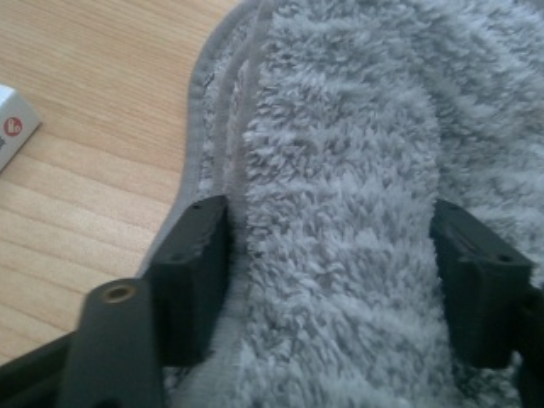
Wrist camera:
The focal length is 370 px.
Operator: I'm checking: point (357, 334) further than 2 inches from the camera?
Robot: Yes.
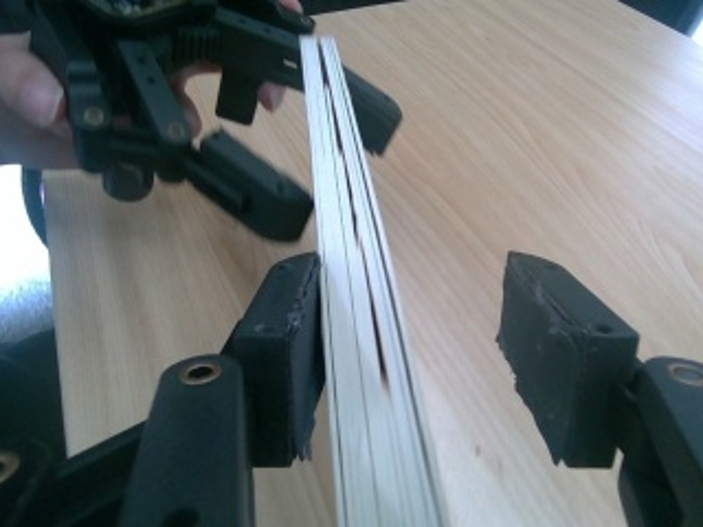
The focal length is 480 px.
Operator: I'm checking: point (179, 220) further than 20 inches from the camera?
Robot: No.
